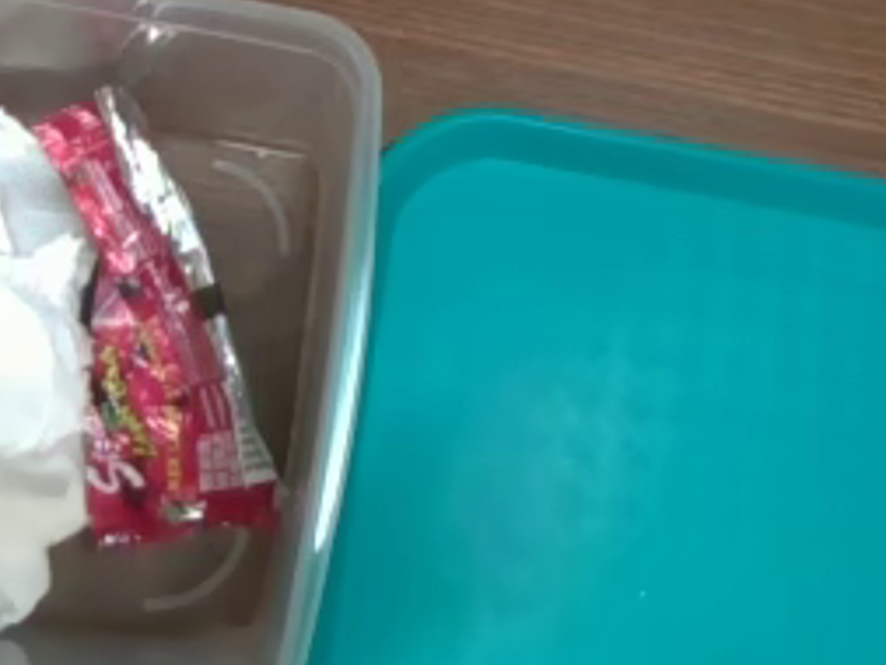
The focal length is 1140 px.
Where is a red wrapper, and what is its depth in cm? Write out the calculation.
Location: (180, 474)
Edges: (129, 110), (187, 533)
Apparent size = sqrt((187 - 129)^2 + (533 - 110)^2) = 427 px
Physical size: about 12.9 cm
Depth = focal length * physical size / apparent size = 1140 * 12.9 / 427 = 34.4 cm
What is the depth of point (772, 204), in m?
0.42
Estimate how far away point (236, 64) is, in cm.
30.9
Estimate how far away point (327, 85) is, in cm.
31.0
